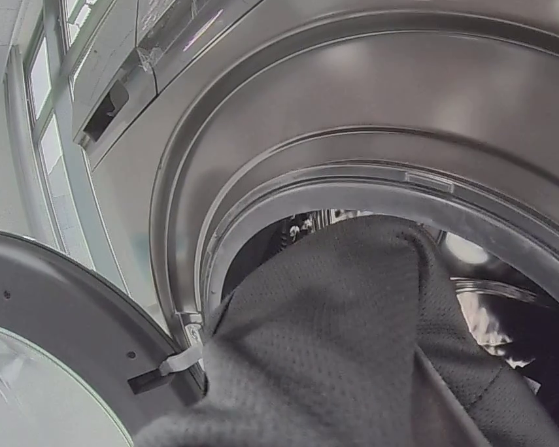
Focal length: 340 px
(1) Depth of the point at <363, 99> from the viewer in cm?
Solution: From where the picture was taken, the point at <363, 99> is about 14.5 cm away.
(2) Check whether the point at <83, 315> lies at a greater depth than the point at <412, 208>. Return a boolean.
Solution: True
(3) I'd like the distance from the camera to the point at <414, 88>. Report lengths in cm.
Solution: The image puts the point at <414, 88> at a depth of 12.6 cm.
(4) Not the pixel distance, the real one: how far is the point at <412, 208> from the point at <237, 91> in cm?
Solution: The 3D distance between the point at <412, 208> and the point at <237, 91> comes to 12.1 cm.
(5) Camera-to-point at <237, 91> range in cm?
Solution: In camera coordinates, the point at <237, 91> has a depth of 19.2 cm.
